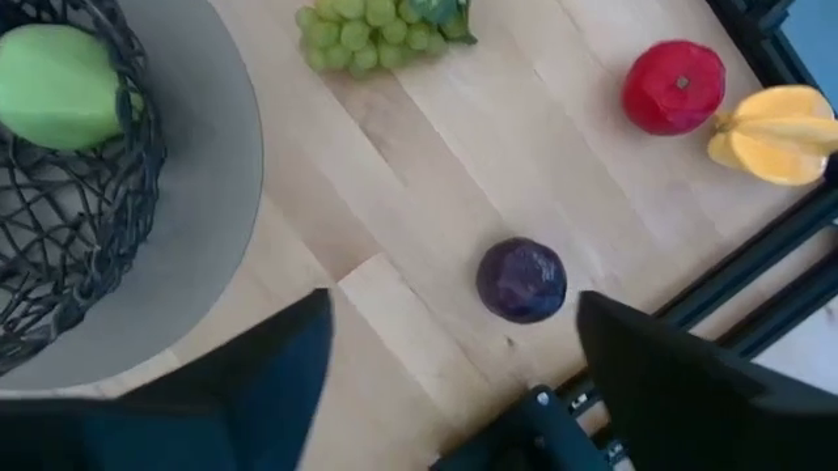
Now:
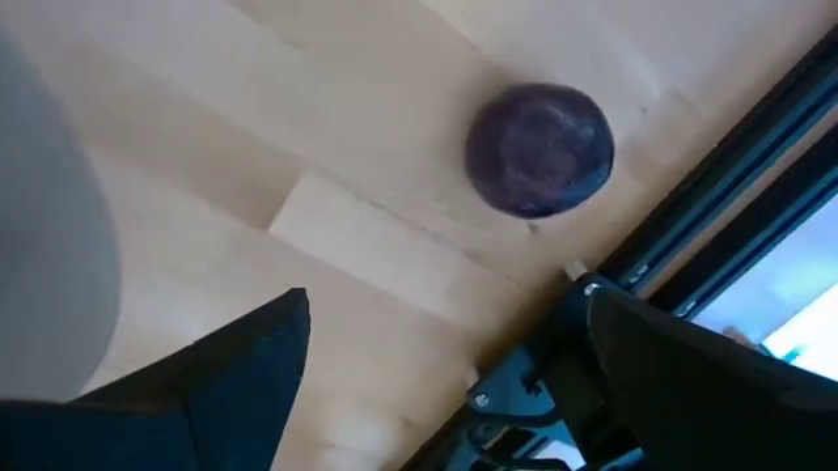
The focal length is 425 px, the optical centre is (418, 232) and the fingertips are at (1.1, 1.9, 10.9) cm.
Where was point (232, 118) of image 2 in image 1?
[349, 206]
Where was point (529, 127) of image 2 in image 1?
[519, 258]
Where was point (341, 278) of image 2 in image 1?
[370, 333]
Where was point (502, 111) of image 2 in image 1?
[505, 247]
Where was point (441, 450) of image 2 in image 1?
out of view
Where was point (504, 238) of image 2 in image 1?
[488, 343]
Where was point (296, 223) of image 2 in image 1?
[356, 284]
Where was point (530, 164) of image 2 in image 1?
[516, 278]
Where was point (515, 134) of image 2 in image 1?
[510, 260]
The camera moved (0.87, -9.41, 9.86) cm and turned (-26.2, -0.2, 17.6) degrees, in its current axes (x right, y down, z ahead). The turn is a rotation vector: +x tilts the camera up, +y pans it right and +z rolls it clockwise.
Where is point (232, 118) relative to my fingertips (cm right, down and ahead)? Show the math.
Match in image 1: (349, 206)
Lens distortion: small
With the camera's turn undone = (349, 206) rotated by (26.2, 0.2, -17.6) degrees = (303, 20)
Disparity in y = 20 - 118 = -98 px
Pixels from centre = 20 - 232 = -212 px
Depth = (focal length * move down - pixels from centre * move ahead) / disparity = (425 * (-9.41) - (-212) * 9.86) / (-98) = (-3999.25 - (-2090.32)) / (-98) = -1908.93 / (-98) = 19.5 cm
Right of the camera = (x - centre x) * depth / focal length = (232 - 418) * 19.5 / 425 = -8.5 cm
Down from the camera = (y - centre y) * depth / focal length = (118 - 232) * 19.5 / 425 = -5.2 cm
From the fingertips = (right, down, depth) - fingertips = (-8.5, -5.2, 19.5) - (1.1, 1.9, 10.9) = (-9.6, -7.1, 8.6) cm
Would closing now pinch that exact spot? no
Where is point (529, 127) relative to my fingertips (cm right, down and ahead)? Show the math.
Match in image 1: (519, 258)
Lens distortion: small
With the camera's turn undone = (519, 258) rotated by (26.2, 0.2, -17.6) degrees = (502, 20)
Disparity in y = 20 - 127 = -107 px
Pixels from centre = 20 - 232 = -212 px
Depth = (focal length * move down - pixels from centre * move ahead) / disparity = (425 * (-9.41) - (-212) * 9.86) / (-107) = (-3999.25 - (-2090.32)) / (-107) = -1908.93 / (-107) = 17.8 cm
Right of the camera = (x - centre x) * depth / focal length = (529 - 418) * 17.8 / 425 = 4.6 cm
Down from the camera = (y - centre y) * depth / focal length = (127 - 232) * 17.8 / 425 = -4.4 cm
From the fingertips = (right, down, depth) - fingertips = (4.6, -4.4, 17.8) - (1.1, 1.9, 10.9) = (3.5, -6.3, 6.9) cm
Would closing now pinch that exact spot? no
